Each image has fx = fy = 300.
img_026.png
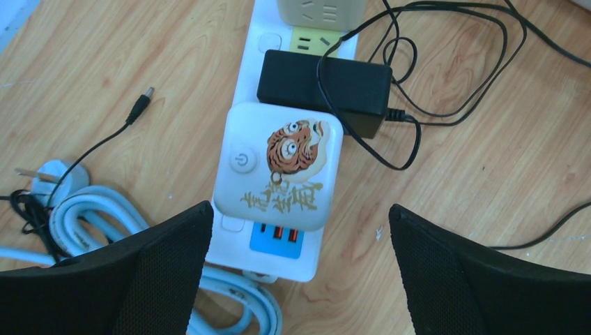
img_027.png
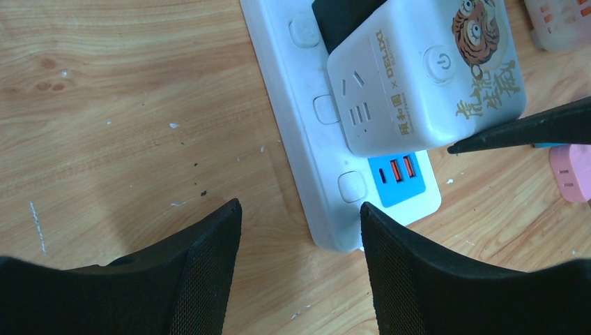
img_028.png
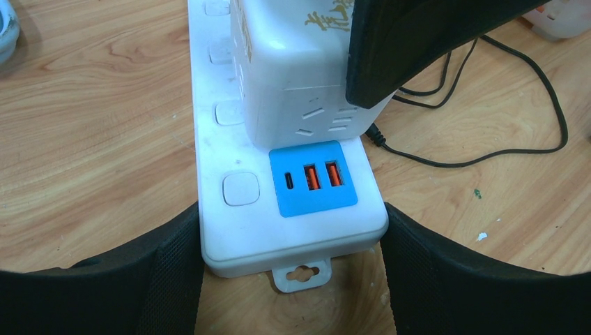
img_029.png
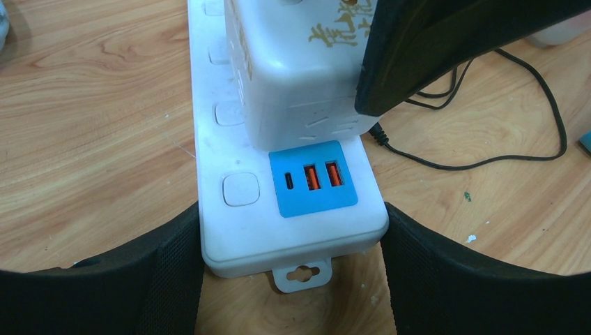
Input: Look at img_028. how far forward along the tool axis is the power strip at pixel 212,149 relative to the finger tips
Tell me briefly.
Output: Around 0.011 metres to go.
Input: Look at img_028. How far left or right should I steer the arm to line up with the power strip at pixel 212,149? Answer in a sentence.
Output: I'd say 0.039 metres to the left.
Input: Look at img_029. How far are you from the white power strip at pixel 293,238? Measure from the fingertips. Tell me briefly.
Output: Close to 0.033 metres.
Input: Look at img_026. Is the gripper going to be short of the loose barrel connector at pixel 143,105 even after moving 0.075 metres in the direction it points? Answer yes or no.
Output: yes
